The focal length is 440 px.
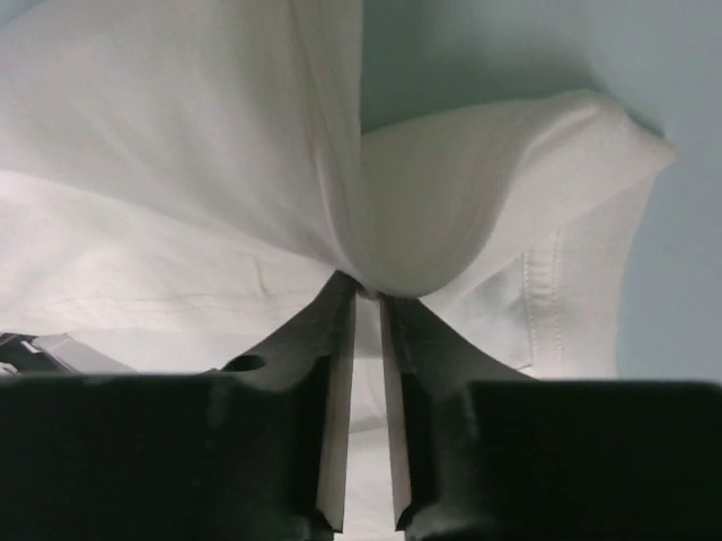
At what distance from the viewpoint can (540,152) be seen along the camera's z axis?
4.56 inches

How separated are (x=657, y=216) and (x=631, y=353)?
5.2cm

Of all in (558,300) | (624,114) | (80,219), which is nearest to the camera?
(624,114)

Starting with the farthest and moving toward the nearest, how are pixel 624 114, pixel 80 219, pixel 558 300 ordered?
pixel 80 219
pixel 558 300
pixel 624 114

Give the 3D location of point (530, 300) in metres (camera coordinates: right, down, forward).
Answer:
(0.056, 0.005, 0.141)

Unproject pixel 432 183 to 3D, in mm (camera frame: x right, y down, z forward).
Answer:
(21, -33, 131)

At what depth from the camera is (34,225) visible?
7.31 inches

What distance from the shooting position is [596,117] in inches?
4.18

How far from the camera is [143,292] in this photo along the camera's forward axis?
7.81 inches

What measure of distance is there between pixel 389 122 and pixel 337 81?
0.021 meters

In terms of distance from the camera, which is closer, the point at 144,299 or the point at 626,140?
the point at 626,140

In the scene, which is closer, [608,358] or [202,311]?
[608,358]

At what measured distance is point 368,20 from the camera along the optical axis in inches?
4.49

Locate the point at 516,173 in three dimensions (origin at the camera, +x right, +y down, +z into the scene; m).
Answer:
(0.044, -0.033, 0.119)

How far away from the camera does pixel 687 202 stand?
12.1cm

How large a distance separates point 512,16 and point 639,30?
33mm

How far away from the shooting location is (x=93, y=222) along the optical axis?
7.09 inches

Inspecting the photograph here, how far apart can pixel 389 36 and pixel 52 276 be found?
201mm

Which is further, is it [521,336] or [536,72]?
[521,336]

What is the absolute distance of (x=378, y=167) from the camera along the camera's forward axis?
0.136 m

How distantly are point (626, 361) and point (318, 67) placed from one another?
0.148m

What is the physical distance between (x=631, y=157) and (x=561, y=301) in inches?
1.97

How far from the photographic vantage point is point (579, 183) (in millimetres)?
120
